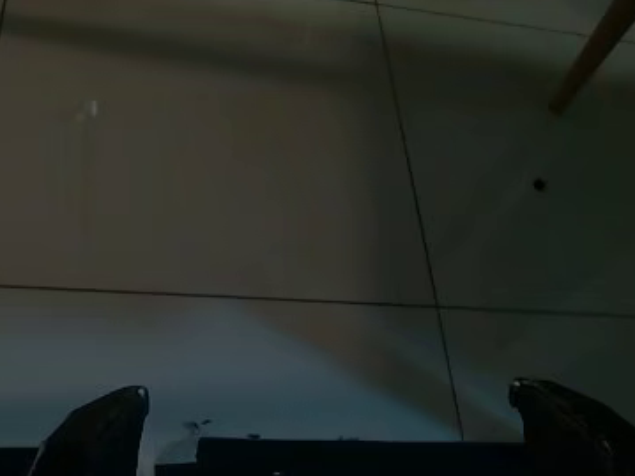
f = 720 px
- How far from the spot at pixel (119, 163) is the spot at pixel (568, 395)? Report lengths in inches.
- 29.4 in
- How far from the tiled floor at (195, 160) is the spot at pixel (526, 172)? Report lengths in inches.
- 17.0 in
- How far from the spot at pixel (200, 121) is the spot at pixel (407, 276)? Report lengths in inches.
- 12.0 in
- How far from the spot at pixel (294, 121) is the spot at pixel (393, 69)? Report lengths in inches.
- 7.1 in
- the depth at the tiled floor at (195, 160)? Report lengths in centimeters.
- 83.0 cm
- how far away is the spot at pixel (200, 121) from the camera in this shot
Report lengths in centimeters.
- 86.1 cm
